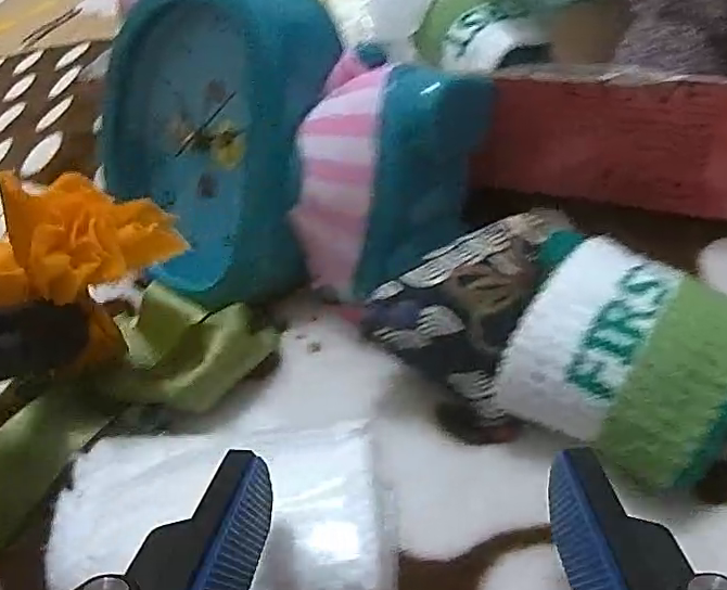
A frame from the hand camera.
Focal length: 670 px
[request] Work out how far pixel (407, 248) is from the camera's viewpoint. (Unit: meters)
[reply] approx. 0.176 m
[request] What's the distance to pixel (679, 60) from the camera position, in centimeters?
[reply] approx. 16.9 cm
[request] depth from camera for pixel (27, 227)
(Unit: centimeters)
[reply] approx. 15.2 cm
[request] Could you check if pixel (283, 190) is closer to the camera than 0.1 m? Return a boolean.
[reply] false
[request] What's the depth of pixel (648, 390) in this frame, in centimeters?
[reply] approx. 12.6 cm
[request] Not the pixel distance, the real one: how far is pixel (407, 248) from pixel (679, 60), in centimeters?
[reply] approx. 9.7 cm
